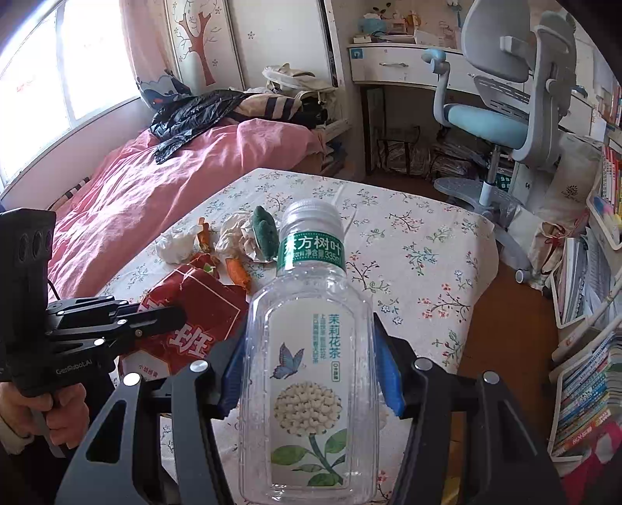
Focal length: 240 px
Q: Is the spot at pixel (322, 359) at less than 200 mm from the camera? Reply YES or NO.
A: YES
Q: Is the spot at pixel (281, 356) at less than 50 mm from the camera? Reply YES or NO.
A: NO
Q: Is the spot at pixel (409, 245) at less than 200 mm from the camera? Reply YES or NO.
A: NO
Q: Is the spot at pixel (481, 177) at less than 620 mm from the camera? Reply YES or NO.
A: NO
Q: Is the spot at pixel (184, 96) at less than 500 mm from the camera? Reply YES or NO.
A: NO
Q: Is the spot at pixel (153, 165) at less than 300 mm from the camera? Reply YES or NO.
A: NO
